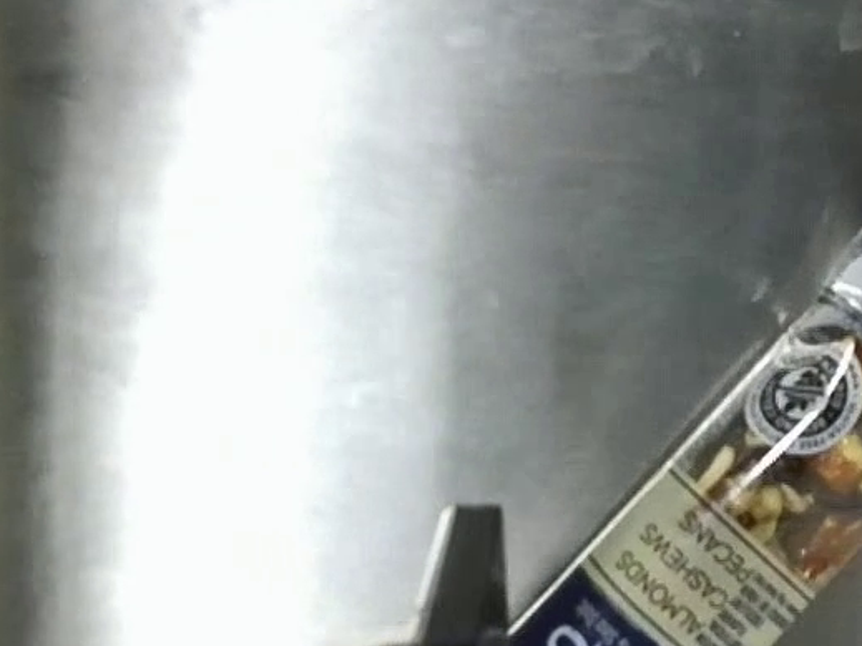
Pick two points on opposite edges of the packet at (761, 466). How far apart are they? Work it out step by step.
Actual span: about 3.5 cm
Endpoints: (708, 413), (852, 557)
Span in the image = sqrt((852 - 708)^2 + (557 - 413)^2) = 204 px
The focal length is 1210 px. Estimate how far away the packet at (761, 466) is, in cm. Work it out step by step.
Distance = focal length * actual span / span in the image = 1210 * 3.5 / 204 = 20.8 cm
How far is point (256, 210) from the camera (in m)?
0.200
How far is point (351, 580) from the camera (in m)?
0.212
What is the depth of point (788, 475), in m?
0.202
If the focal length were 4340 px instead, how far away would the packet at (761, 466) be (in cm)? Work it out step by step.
Distance = focal length * actual span / span in the image = 4340 * 3.5 / 204 = 74.5 cm
